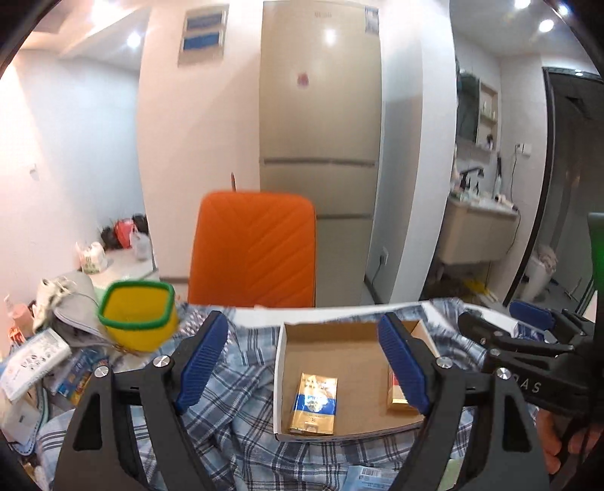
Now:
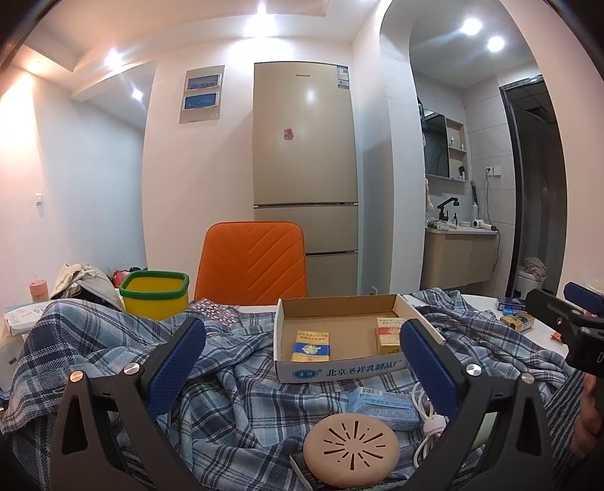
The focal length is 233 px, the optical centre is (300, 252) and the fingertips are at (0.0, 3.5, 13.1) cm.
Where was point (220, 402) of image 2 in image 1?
[219, 464]
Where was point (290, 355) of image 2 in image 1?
[291, 417]
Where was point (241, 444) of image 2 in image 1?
out of view
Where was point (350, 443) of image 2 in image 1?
out of view
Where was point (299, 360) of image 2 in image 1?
[301, 427]
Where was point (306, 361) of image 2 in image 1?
[308, 430]
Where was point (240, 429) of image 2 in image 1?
out of view
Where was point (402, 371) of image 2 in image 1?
[407, 433]
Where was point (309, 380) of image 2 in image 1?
[310, 440]
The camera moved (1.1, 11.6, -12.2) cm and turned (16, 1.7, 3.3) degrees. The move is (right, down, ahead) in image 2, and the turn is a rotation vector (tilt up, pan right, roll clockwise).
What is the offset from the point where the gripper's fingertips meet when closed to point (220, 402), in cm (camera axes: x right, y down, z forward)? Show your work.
In image 1: (219, 464)
Lens distortion: too large to triangulate
Depth by eye ≈ 21.6 cm
Right of the camera ≈ -9.3 cm
Down from the camera ≈ 17.4 cm
Offset = (right, down, depth) − fingertips = (-9.3, 17.4, 21.6) − (0.0, 3.5, 13.1) = (-9.3, 13.9, 8.5) cm
Would the fingertips close on that exact spot? no
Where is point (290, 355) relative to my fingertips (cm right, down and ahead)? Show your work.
In image 1: (291, 417)
Lens distortion: too large to triangulate
Depth by eye ≈ 32.1 cm
Right of the camera ≈ -1.6 cm
Down from the camera ≈ 15.3 cm
Offset = (right, down, depth) − fingertips = (-1.6, 15.3, 32.1) − (0.0, 3.5, 13.1) = (-1.6, 11.8, 19.0) cm
Would the fingertips close on that exact spot? no
